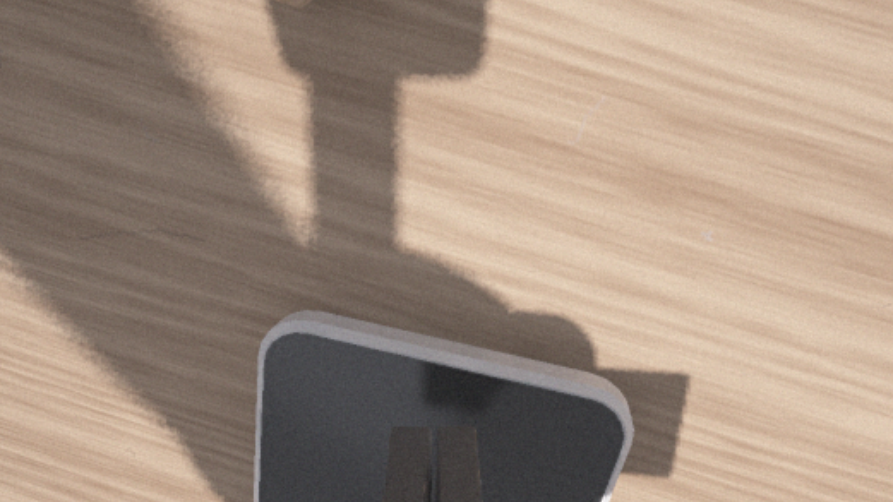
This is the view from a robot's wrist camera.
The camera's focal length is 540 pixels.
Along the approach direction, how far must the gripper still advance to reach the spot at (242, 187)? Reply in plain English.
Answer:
The spot at (242, 187) is 3.1 cm ahead.
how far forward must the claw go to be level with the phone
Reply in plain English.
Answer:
1.4 cm ahead.
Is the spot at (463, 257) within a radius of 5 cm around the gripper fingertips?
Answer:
yes
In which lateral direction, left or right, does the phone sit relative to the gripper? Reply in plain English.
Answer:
Looks like left.
